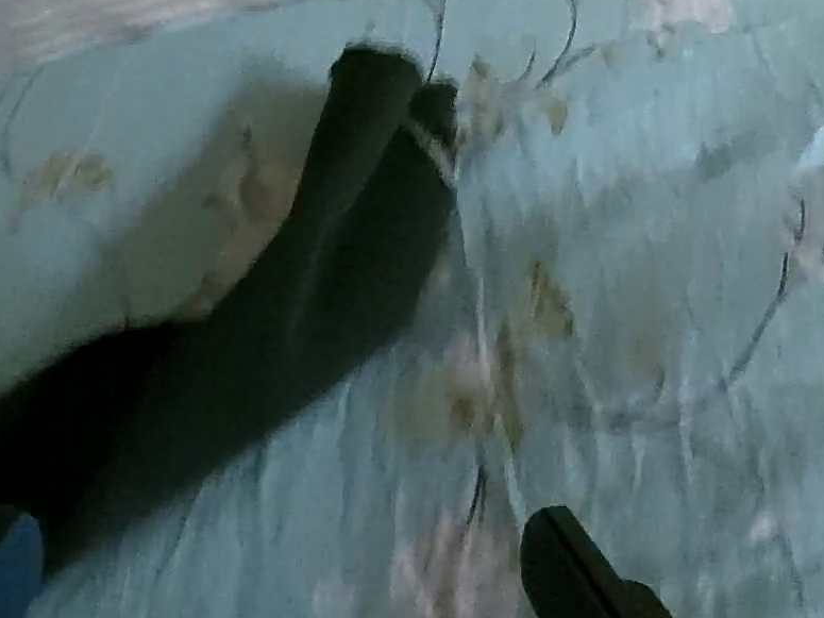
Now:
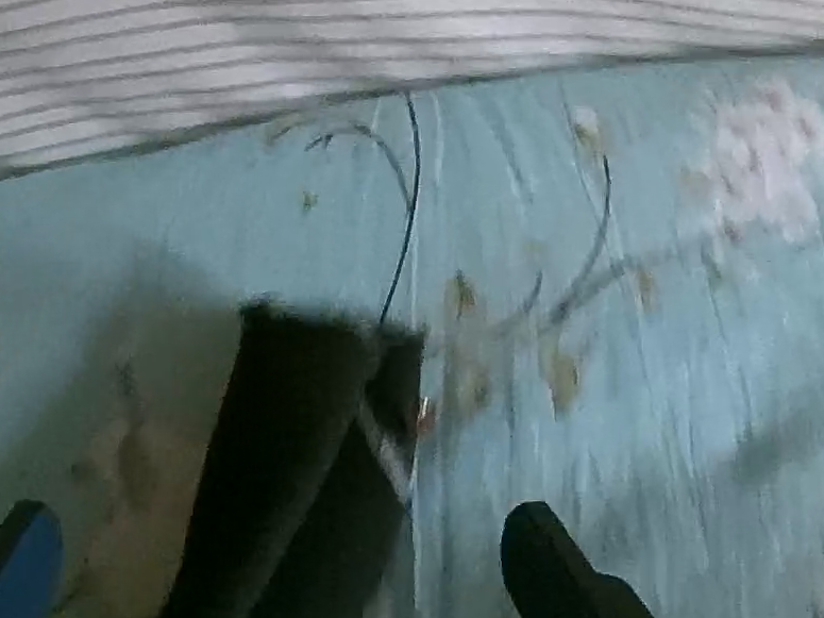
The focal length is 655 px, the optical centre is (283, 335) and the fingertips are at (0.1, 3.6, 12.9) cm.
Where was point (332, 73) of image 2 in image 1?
out of view
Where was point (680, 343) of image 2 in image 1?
[640, 91]
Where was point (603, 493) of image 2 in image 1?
[597, 181]
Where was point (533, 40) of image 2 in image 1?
out of view
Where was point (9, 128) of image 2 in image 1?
[147, 1]
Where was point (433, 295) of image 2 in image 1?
[459, 71]
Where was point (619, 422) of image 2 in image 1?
[602, 138]
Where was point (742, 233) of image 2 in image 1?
[677, 27]
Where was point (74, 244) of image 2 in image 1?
[201, 69]
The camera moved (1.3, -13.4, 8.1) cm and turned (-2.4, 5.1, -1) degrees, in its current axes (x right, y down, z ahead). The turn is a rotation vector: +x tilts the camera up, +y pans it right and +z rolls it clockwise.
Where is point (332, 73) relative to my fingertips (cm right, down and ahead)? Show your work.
In image 1: out of view, so can't triangulate
Depth ≈ 25.0 cm
Right of the camera ≈ 2.0 cm
Down from the camera ≈ -10.6 cm
From the fingertips = (right, down, depth) - fingertips = (2.0, -10.6, 25.0) - (0.1, 3.6, 12.9) = (1.9, -14.2, 12.1) cm
If I closed now, would that point be between the fingertips? no
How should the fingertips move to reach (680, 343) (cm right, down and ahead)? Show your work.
In image 1: (640, 91)
Lens distortion: too large to triangulate
Depth ≈ 20.5 cm
Right of the camera ≈ 14.3 cm
Down from the camera ≈ 0.3 cm
From the fingertips = (right, down, depth) - fingertips = (14.3, 0.3, 20.5) - (0.1, 3.6, 12.9) = (14.2, -3.3, 7.6) cm
If I closed now, would that point be between the fingertips? no
